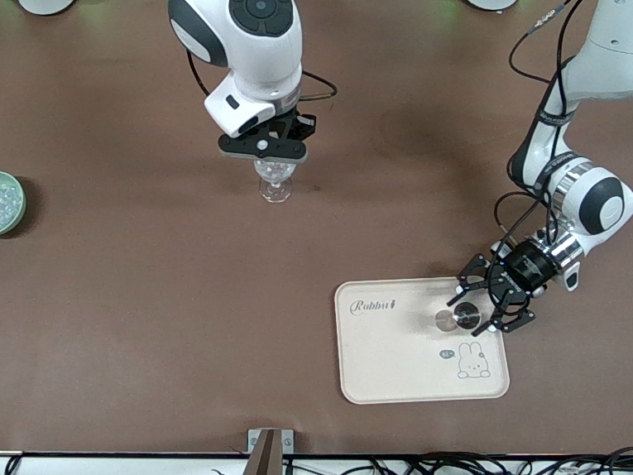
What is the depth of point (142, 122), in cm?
119.1
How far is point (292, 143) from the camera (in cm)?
72.0
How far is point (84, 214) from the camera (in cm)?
112.2
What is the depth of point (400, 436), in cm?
96.3
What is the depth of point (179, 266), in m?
1.082
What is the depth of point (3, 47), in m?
1.267
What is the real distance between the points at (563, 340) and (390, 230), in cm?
37.0
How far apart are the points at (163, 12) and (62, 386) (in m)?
0.840
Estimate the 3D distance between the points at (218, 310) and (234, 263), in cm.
9.6
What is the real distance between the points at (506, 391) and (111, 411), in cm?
71.4
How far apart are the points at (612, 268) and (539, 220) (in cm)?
15.7
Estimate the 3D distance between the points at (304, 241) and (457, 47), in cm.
57.8
